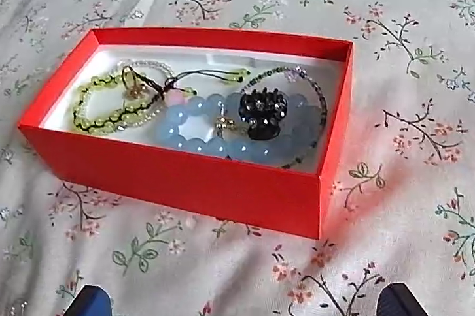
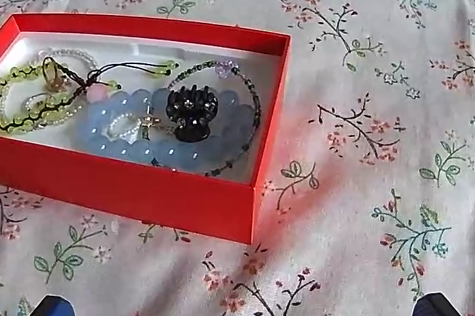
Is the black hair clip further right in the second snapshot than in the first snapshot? No
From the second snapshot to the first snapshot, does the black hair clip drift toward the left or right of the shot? Right
